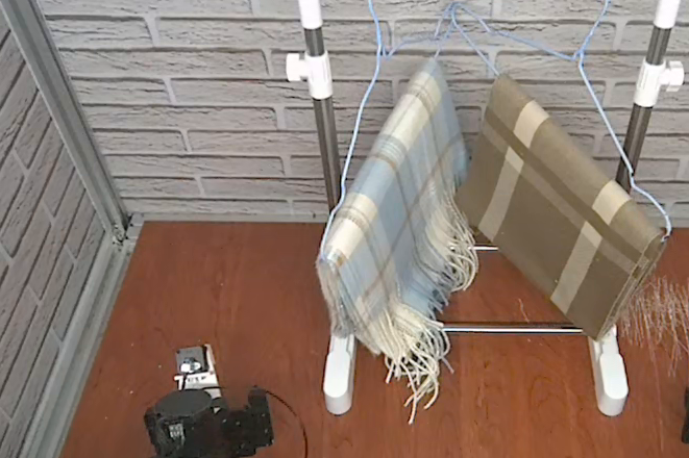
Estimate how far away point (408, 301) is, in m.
1.039
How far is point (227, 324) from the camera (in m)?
1.103
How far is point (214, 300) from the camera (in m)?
1.129
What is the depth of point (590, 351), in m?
1.063
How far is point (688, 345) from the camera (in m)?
1.083
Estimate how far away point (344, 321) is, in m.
0.944
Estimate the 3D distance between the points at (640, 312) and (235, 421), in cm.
60.1
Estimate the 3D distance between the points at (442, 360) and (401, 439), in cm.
13.0
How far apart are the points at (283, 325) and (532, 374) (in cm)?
36.8
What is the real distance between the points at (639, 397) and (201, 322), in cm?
63.7
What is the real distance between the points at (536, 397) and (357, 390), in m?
0.245
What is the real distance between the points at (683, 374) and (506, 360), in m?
0.248
